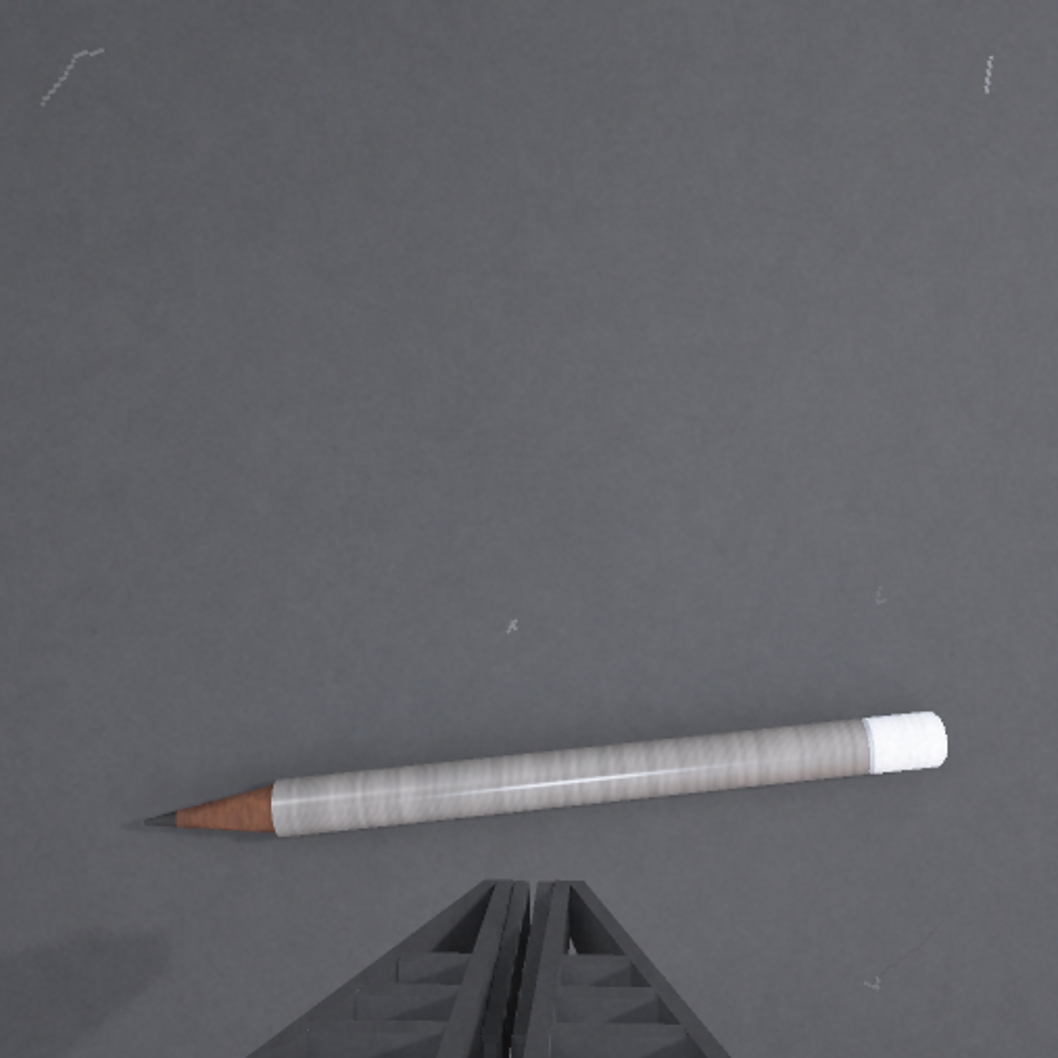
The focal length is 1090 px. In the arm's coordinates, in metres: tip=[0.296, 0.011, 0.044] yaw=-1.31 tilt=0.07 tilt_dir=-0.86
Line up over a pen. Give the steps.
Pen: pixel (574, 777)
Where the gripper would land: (538, 769)
Error right in the picture ≈ 0.007 m
Error up in the picture ≈ -0.001 m
Picture right, in the arm's axes = (cos(yaw), sin(yaw)) = (cos(-1.31), sin(-1.31)) = (0.258, -0.966)
Picture up, in the arm's axes = (-sin(yaw), cos(yaw)) = (0.966, 0.258)
Move = error right × picture right + error up × picture up = 0.007 × (0.258, -0.966) + (-0.001) × (0.966, 0.258) = (0.001, -0.007) m
Target = tip + move = (0.296, 0.011) + (0.001, -0.007) = (0.297, 0.004) m
Length of the move = √(0.001² + (-0.007)²) = 0.007 m
Lined up before the move (within 0.02 m)? 0.007 < 0.02, so yes
